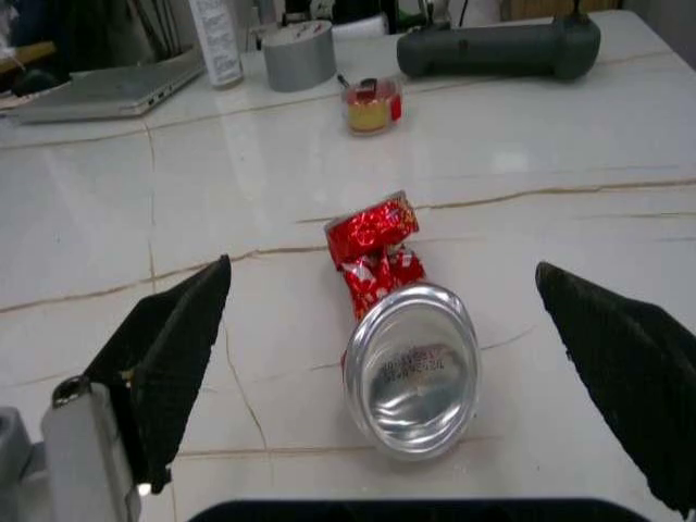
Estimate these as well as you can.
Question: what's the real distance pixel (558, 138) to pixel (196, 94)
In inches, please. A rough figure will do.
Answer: 20 in

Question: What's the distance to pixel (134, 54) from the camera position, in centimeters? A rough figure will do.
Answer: 263 cm

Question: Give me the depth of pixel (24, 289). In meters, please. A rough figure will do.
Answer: 0.27 m

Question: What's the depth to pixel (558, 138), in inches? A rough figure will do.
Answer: 11 in

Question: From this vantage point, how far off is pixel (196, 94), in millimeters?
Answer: 547 mm

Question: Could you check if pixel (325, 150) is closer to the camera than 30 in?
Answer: Yes

